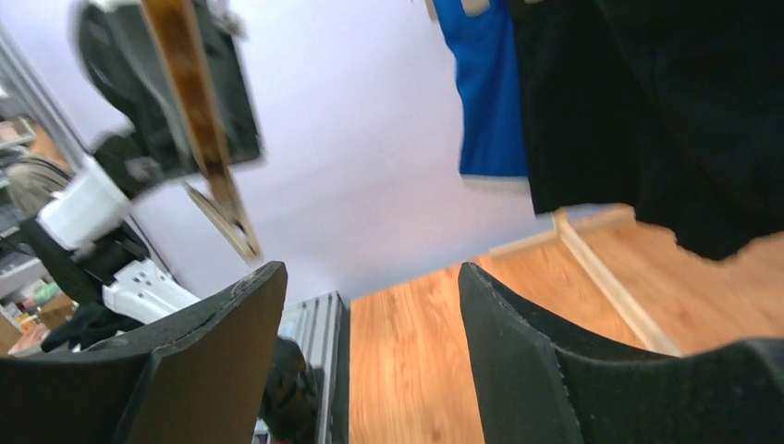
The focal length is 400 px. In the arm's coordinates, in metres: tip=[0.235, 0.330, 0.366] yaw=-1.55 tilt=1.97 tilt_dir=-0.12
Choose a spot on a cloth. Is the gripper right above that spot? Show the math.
Cloth: at (477, 32)
Spot straight below the gripper: below the image
Error right in the image: about 0.099 m
Error up in the image: about 0.228 m
Image right, in the arm's axes = (cos(yaw), sin(yaw)) = (cos(-1.55), sin(-1.55)) = (0.021, -1.000)
Image up, in the arm's axes = (-sin(yaw), cos(yaw)) = (1.000, 0.021)
Move = error right * image right + error up * image up = 0.099 * (0.021, -1.000) + 0.228 * (1.000, 0.021) = (0.230, -0.094) m
Goal = tip + move = (0.235, 0.330) + (0.230, -0.094) = (0.465, 0.236) m
Distance to move = sqrt(0.230^2 + (-0.094)^2) = 0.248 m
Lined up (within 0.02 m)? 0.248 >= 0.02, so no
